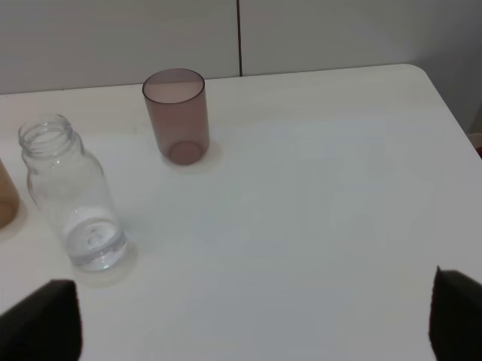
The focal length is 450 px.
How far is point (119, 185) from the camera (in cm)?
53.6
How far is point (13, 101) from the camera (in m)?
0.679
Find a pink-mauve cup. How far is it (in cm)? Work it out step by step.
Pixel: (177, 115)
Opposite edges: (172, 69), (180, 164)
Span in pixels = sqrt((180 - 172)^2 + (164 - 69)^2) = 95 px
True span: about 11.2 cm
Depth = focal length * true span / span in pixels = 450 * 11.2 / 95 = 53.1 cm
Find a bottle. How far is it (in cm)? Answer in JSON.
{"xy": [71, 194], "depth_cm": 38.5}
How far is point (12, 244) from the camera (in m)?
0.485
